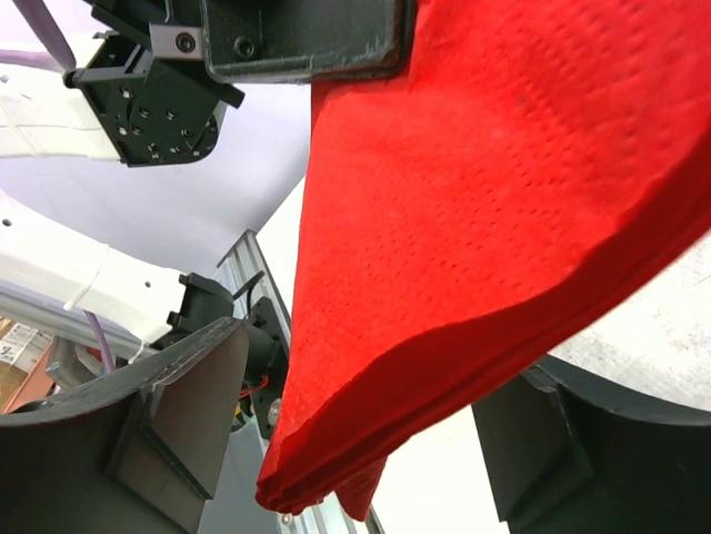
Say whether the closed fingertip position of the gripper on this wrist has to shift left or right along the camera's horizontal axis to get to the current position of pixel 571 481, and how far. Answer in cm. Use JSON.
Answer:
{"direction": "right", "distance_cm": 4.1}

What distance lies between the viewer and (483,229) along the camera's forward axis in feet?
0.169

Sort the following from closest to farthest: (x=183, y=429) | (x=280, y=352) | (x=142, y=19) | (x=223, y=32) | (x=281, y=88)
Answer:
(x=183, y=429) < (x=223, y=32) < (x=142, y=19) < (x=280, y=352) < (x=281, y=88)

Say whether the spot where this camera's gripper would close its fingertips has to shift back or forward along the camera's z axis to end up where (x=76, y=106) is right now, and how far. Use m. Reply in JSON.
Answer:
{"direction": "forward", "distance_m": 0.086}

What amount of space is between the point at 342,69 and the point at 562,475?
8.8 centimetres

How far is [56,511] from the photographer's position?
0.059 meters

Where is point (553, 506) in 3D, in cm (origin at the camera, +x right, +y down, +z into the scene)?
(3.8, 4.5, 8.1)

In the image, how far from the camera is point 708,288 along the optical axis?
266 mm

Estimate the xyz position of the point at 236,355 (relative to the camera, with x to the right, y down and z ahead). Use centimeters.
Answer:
(-3.7, 2.9, 13.9)

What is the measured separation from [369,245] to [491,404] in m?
0.073

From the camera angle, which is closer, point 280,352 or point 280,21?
point 280,21

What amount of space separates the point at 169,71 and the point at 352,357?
20.5cm

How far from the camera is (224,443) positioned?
128 millimetres

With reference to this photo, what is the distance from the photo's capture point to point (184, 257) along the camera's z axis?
755 millimetres

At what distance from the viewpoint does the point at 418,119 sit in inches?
2.66

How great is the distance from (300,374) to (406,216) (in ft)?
0.109

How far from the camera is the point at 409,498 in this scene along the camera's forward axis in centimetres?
33.6

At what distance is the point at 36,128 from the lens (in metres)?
0.250

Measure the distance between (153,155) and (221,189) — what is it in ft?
1.555

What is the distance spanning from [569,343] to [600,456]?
26.9 cm

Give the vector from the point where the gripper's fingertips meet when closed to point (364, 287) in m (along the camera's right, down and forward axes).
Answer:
(0.005, -0.015, -0.084)

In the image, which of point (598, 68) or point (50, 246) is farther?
point (50, 246)

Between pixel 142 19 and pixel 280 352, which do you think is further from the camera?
pixel 280 352

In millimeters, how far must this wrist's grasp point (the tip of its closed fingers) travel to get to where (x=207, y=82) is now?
152

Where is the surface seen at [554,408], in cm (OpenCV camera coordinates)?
(3.7, 2.7, 8.0)

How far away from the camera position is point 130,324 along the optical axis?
41.6 cm

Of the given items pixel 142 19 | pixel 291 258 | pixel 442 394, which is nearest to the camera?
pixel 442 394
